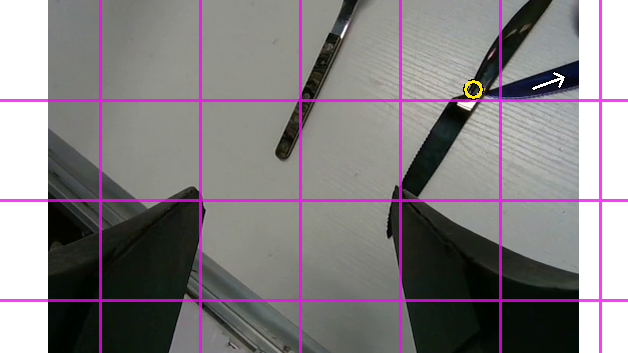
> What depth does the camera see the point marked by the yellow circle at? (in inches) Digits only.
11.6
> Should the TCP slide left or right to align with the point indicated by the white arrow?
right
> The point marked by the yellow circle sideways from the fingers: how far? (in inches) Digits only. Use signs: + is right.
5.0
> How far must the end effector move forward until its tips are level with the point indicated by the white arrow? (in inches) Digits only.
5.4
